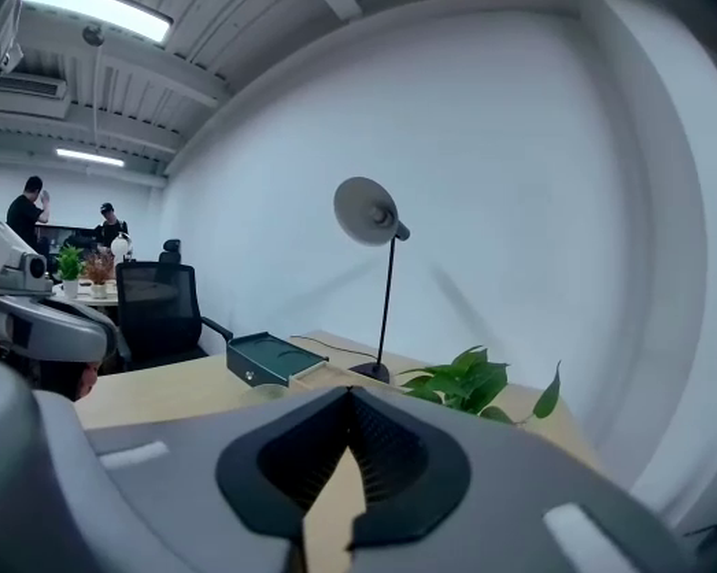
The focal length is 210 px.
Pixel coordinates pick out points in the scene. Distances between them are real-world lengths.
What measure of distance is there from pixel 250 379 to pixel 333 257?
0.617 meters

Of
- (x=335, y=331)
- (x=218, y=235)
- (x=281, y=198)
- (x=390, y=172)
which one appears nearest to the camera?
(x=390, y=172)

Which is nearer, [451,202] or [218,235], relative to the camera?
[451,202]

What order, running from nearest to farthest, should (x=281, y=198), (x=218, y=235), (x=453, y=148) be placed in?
(x=453, y=148)
(x=281, y=198)
(x=218, y=235)

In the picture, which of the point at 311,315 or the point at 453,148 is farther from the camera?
the point at 311,315

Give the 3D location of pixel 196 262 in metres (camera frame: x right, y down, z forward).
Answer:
(-1.592, -0.244, 1.716)

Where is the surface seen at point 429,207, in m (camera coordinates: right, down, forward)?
(0.258, -0.284, 0.704)

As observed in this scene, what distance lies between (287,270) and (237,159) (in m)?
1.136

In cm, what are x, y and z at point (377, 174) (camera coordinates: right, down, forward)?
(8.2, -46.3, 79.9)

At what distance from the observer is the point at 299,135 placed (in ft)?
3.348

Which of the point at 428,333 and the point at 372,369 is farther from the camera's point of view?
the point at 428,333

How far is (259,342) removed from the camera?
0.529m

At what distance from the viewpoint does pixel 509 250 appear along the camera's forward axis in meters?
0.578

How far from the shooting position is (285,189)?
1.061 m

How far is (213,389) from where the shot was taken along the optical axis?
37.1 centimetres

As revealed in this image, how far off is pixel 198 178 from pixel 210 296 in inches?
56.27

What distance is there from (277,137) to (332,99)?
0.436m

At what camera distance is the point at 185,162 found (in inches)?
85.70

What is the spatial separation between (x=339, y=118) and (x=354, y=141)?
0.205 metres

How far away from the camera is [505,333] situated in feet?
1.902

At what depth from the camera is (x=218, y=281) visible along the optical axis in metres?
1.456

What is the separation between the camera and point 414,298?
0.731 m

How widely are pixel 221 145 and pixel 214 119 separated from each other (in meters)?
0.480
